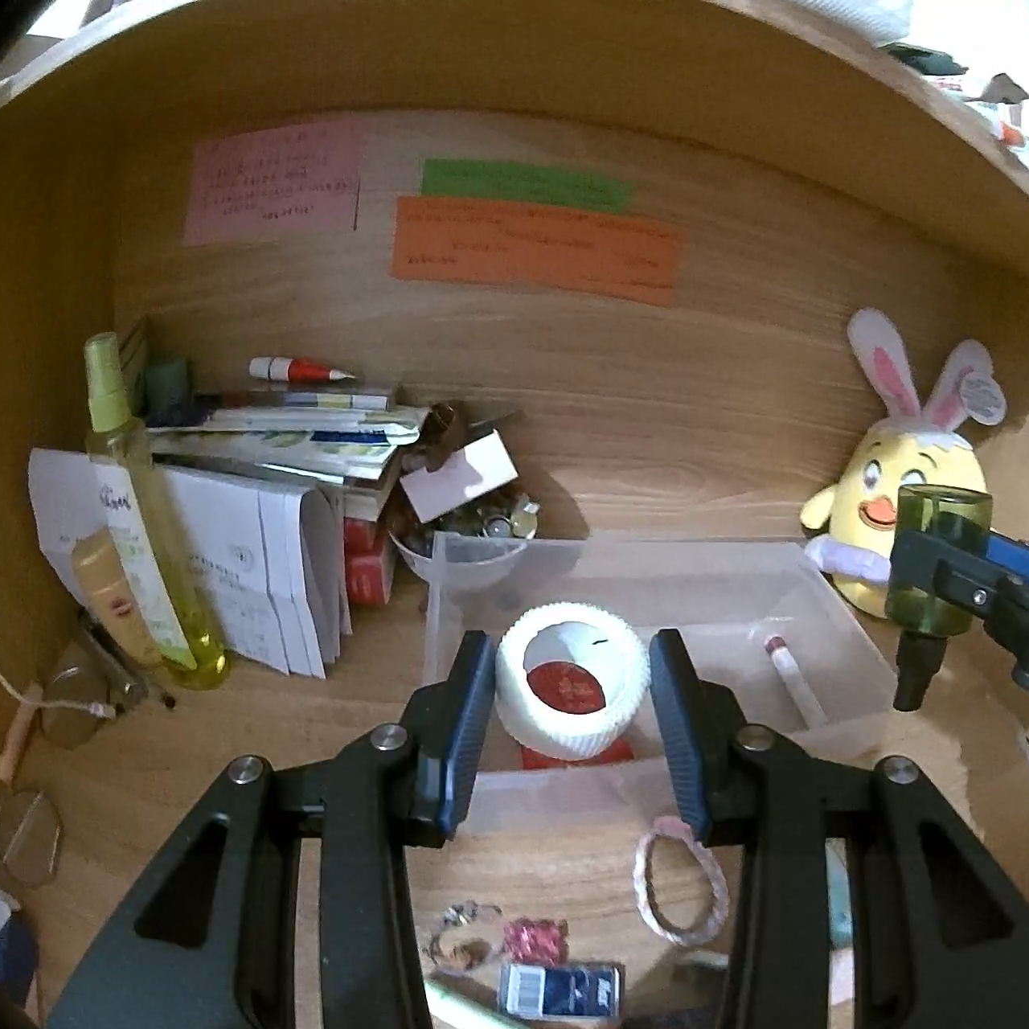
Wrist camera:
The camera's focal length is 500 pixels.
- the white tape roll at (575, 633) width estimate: 4 cm
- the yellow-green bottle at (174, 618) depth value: 21 cm
